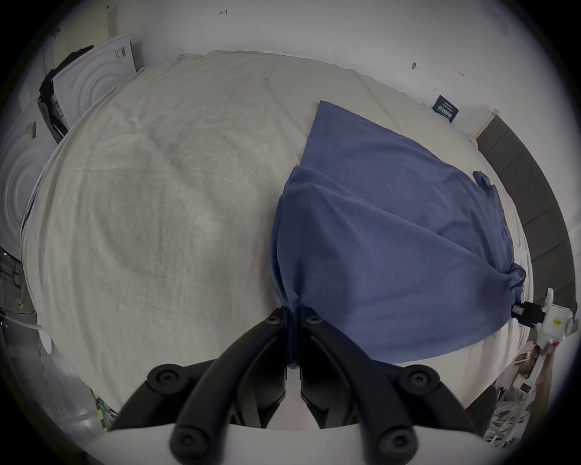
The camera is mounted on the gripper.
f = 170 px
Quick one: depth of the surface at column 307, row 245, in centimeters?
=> 13.7
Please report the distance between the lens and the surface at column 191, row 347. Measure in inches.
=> 3.9
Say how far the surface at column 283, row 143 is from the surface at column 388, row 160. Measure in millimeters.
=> 148
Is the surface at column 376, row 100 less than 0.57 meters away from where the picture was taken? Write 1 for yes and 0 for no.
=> 1
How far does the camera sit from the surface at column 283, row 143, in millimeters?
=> 180
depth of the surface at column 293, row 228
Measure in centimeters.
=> 14.1
